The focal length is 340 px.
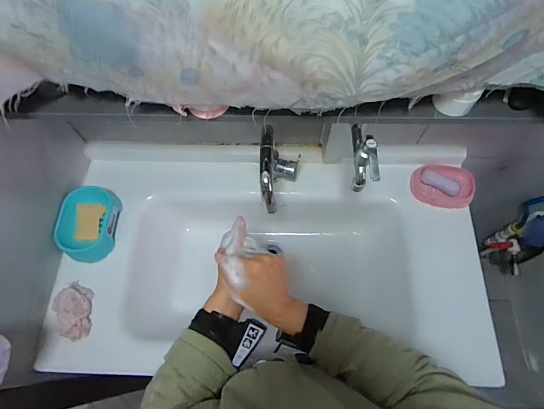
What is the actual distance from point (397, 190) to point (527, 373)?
113.8cm

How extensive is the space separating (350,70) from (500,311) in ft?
4.999

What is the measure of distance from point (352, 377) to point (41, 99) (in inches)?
24.34

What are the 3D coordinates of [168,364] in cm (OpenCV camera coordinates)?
(-14.0, 21.6, 46.6)

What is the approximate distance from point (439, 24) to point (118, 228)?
2.422ft

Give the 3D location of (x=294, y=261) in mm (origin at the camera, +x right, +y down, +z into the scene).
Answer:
(59, 146, 891)

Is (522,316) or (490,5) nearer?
(490,5)

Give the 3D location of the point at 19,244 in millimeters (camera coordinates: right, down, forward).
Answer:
(-475, 76, 648)

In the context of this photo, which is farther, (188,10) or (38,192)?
(38,192)

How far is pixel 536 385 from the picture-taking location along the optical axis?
4.303ft

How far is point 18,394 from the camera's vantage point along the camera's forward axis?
0.666m

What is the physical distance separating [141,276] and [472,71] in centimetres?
74.7

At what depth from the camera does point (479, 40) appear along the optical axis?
348 millimetres

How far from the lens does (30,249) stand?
67.4cm

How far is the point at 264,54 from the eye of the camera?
396 millimetres

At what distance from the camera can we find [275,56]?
39.7cm

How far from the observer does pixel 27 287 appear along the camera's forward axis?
0.669 meters

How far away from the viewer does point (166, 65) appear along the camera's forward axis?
1.345 ft

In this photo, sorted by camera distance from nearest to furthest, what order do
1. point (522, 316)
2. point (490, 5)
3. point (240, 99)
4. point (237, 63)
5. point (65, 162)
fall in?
point (490, 5), point (237, 63), point (240, 99), point (65, 162), point (522, 316)

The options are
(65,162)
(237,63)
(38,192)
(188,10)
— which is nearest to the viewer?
(188,10)

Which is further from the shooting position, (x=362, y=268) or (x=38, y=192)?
(x=362, y=268)

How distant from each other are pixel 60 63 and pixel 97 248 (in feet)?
1.390

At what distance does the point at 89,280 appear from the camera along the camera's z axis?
76.3 centimetres
